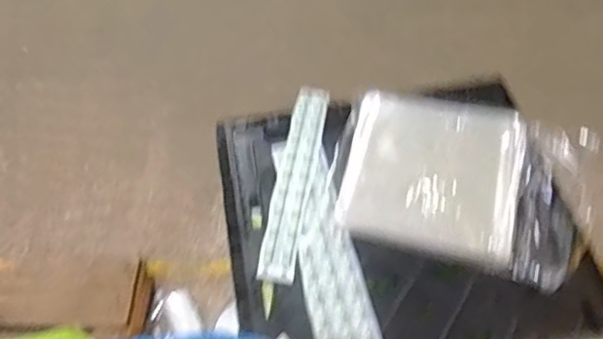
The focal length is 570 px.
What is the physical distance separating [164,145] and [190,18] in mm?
537

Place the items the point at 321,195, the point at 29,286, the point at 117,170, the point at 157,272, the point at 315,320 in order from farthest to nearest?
1. the point at 117,170
2. the point at 157,272
3. the point at 29,286
4. the point at 321,195
5. the point at 315,320

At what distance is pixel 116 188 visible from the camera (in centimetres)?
175.5

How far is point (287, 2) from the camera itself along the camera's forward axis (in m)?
2.046

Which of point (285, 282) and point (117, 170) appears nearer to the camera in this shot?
point (285, 282)

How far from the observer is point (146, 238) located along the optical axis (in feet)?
5.372

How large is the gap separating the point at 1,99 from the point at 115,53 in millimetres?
415

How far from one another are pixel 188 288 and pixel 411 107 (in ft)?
3.299

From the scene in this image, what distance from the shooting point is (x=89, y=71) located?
6.584 ft

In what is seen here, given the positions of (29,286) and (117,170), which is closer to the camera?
(29,286)

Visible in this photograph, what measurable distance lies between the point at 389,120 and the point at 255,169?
0.601ft

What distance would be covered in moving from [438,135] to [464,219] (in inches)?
4.66

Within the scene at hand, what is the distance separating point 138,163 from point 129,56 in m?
0.450

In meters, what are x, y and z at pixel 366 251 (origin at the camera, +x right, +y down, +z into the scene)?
(0.072, 0.092, 0.632)

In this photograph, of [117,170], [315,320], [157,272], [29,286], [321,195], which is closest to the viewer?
[315,320]

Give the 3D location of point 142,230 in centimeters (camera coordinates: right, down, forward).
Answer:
(-46.3, 17.7, 164.8)

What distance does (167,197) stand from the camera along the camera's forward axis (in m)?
1.697

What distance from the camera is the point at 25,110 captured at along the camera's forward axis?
1.933 metres

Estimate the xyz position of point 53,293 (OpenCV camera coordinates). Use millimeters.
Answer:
(-608, 304, 1387)

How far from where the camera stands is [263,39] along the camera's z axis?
1.977m

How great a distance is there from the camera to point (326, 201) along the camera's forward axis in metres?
0.666

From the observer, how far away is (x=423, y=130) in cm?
70.7

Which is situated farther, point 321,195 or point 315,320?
point 321,195
